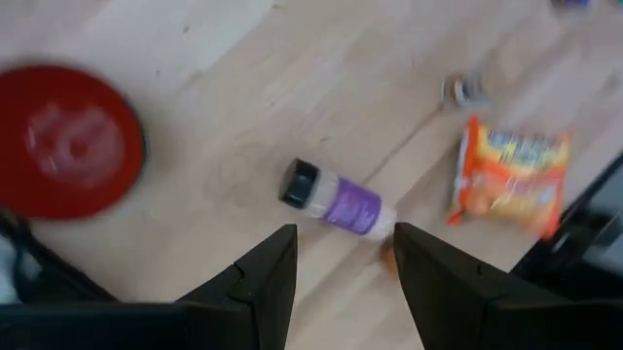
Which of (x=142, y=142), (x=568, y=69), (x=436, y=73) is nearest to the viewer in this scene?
(x=142, y=142)

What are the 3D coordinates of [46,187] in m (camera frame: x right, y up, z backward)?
(-0.198, -0.007, -0.230)

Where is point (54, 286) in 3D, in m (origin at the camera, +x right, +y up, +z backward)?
(-0.216, -0.090, -0.261)

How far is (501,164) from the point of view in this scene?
0.318 m

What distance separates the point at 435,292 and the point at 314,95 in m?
0.264

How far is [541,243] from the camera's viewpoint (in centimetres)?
40.7

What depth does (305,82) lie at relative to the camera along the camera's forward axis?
0.311m

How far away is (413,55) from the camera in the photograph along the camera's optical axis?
0.334 meters

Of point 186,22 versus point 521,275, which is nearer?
point 186,22

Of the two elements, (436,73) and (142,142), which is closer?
(142,142)

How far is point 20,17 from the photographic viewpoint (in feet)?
0.822

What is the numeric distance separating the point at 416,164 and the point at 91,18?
13.20 inches

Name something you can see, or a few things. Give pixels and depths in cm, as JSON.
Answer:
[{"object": "bowl", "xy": [66, 139], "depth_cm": 24.0}, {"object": "bottle", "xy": [335, 198], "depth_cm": 28.7}, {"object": "noodle packet", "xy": [509, 182], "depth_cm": 32.0}]

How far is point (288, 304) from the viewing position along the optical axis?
9.0cm

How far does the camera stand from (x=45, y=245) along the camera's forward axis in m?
0.274

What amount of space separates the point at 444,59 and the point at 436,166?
0.118 meters

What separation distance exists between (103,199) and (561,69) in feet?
1.655

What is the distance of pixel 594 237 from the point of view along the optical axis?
36.5cm
